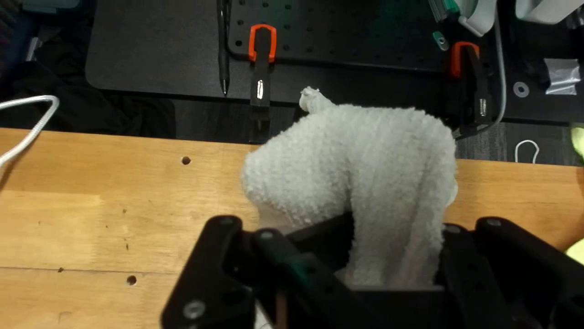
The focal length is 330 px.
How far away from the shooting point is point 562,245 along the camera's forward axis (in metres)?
0.385

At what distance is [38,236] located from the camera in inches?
13.30

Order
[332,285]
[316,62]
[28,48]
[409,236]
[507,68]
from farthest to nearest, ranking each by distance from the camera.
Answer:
[28,48] > [507,68] > [316,62] > [409,236] > [332,285]

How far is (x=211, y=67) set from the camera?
359mm

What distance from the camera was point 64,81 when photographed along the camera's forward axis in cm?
121.5

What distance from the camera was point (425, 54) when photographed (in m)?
0.379

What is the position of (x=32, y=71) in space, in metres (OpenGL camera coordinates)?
(-0.923, 0.335, -1.182)

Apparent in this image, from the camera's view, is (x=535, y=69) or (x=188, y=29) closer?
(x=188, y=29)

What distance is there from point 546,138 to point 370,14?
143.8cm

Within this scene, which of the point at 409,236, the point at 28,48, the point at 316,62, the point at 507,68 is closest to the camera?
the point at 409,236

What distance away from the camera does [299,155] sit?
148 millimetres

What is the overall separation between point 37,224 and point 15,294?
0.068 metres

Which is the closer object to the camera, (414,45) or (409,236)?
(409,236)

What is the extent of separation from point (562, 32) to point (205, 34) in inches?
17.03

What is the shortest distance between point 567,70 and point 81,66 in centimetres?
141.6

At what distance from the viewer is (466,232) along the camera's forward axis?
0.121 meters

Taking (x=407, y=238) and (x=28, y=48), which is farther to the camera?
(x=28, y=48)

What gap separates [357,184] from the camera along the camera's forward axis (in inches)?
5.32

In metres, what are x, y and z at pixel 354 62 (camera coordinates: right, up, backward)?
(0.067, 0.115, -0.368)

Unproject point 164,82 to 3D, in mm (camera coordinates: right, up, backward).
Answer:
(-136, 89, -352)

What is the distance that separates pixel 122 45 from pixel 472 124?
1.225ft

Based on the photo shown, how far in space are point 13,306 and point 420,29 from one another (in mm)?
515

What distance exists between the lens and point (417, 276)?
108 millimetres
